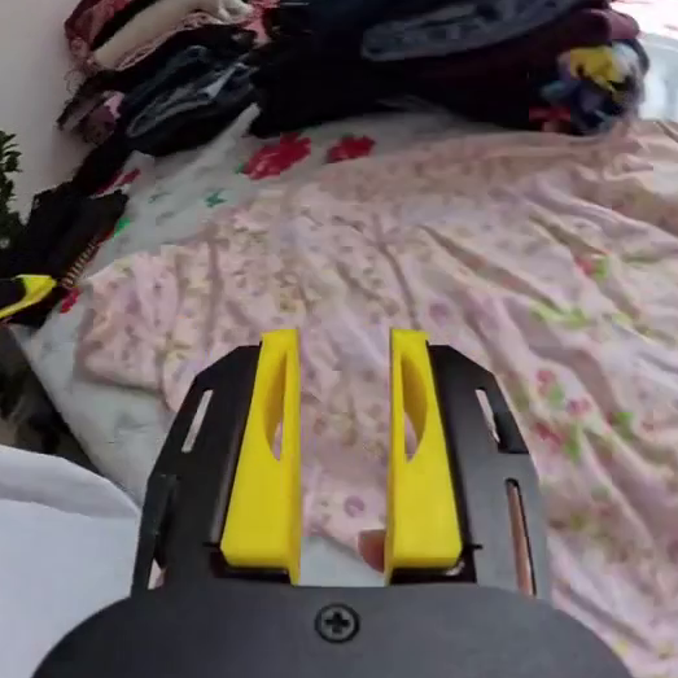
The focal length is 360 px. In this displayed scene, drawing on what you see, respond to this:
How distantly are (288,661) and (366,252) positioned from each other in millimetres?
433

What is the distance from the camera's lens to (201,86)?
771 mm

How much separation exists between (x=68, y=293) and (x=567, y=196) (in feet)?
3.368

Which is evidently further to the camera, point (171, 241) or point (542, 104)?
point (171, 241)

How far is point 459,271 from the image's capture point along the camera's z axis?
0.383 metres

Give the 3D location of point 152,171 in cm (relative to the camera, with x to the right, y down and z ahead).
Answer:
(-58.2, -52.7, 98.0)

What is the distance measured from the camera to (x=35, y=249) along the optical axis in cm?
69.8

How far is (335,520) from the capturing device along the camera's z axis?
0.299 meters

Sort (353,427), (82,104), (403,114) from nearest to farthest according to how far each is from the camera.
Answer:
(353,427), (403,114), (82,104)

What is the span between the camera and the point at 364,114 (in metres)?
0.692

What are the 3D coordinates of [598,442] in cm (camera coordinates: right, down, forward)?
(22.1, 8.7, 25.8)

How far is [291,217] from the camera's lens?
0.548 meters

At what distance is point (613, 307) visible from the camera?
11.99 inches

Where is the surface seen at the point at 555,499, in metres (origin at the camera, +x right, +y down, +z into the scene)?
(0.177, 0.129, 0.249)

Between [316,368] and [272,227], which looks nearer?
[316,368]

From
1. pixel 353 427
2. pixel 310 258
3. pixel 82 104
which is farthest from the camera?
pixel 82 104

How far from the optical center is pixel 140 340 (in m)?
0.524

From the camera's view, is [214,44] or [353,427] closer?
[353,427]

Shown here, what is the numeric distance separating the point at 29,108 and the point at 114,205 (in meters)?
1.033

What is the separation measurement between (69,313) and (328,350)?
674 millimetres

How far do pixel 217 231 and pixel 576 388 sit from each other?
58.4 cm

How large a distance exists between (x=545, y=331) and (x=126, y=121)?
46.65 inches

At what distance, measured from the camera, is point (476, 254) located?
1.240 feet
